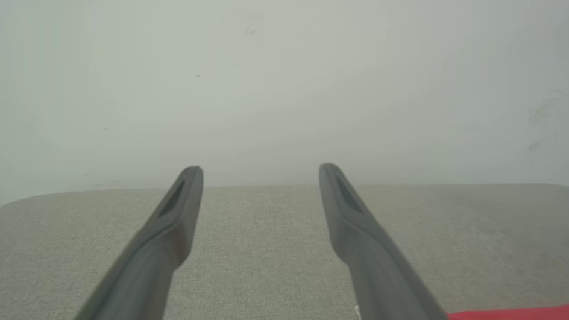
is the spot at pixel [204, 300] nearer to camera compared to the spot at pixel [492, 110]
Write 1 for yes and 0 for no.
1

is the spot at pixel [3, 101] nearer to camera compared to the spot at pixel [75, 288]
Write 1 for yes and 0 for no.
0

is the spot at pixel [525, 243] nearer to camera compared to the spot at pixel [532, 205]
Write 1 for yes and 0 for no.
1

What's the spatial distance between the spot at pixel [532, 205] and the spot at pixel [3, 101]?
102.7cm.

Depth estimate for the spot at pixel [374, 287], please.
6.6cm.

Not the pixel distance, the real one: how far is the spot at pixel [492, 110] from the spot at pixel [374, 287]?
83.7cm.

